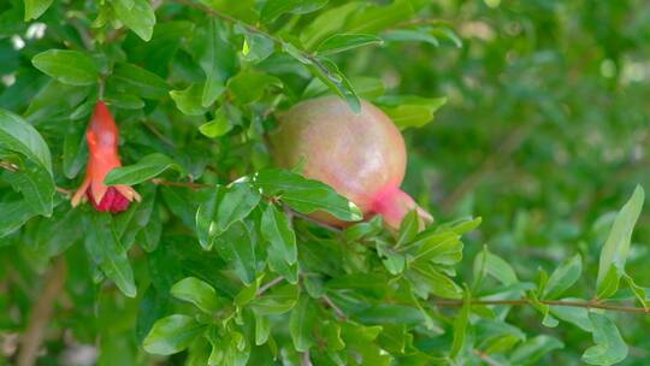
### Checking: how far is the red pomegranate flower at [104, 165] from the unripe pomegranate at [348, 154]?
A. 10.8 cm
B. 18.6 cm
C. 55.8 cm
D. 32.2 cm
A

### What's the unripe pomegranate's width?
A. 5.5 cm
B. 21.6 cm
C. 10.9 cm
A

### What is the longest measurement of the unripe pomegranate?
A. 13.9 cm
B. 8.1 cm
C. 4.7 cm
B

